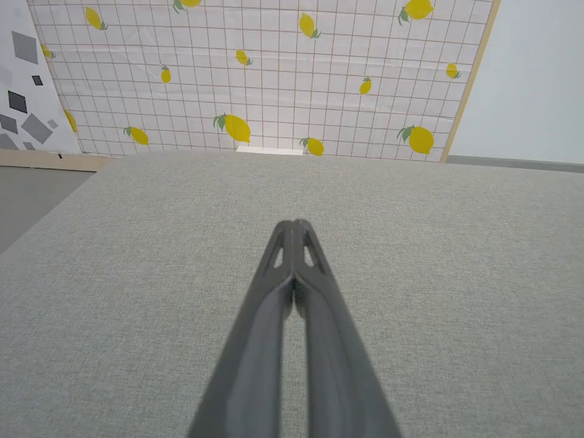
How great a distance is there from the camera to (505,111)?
41.42 inches

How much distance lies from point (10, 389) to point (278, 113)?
0.858m

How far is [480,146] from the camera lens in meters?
1.139

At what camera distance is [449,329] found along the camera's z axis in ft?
0.774

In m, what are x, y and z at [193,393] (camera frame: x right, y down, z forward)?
(-0.067, 0.119, 0.205)

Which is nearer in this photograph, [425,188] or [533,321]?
[533,321]

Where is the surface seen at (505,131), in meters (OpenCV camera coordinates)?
(0.789, -0.326, 1.096)

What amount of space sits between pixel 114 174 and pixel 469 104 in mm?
1123

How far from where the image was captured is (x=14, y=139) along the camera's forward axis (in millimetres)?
1008

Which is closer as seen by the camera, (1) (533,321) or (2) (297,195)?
(1) (533,321)

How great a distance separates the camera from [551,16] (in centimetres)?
86.7

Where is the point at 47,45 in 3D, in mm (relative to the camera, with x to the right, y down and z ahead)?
(-713, -507, 809)

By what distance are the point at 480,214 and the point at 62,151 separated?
1.266 metres

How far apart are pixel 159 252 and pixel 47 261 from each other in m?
0.111

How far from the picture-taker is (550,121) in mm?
1068

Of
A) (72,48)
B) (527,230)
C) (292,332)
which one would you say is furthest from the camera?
(72,48)

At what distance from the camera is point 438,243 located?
1.007 feet

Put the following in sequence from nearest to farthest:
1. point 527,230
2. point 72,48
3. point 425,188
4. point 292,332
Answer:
point 292,332 < point 527,230 < point 425,188 < point 72,48

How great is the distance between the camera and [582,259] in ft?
0.980

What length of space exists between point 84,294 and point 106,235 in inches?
3.19

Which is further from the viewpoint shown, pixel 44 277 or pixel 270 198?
pixel 270 198

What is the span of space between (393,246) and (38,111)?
120.1 cm

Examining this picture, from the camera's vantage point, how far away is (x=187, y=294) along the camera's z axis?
0.859ft
